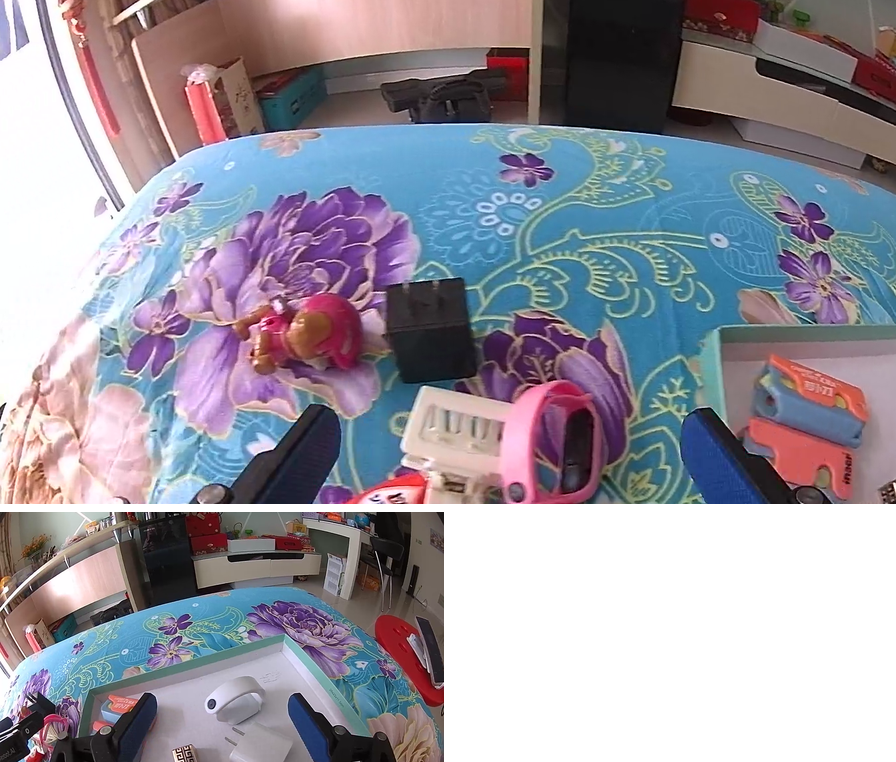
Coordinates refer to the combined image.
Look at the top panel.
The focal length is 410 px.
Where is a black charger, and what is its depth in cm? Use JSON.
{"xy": [430, 328], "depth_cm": 17.3}
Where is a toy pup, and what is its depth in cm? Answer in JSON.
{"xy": [304, 335], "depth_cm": 18.3}
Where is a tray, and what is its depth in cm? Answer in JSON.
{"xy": [713, 372], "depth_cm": 18.0}
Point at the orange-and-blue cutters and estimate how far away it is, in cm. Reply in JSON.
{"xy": [810, 418], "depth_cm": 15.6}
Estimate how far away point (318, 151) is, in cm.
35.6
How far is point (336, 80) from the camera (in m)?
1.440
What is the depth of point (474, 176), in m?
0.313
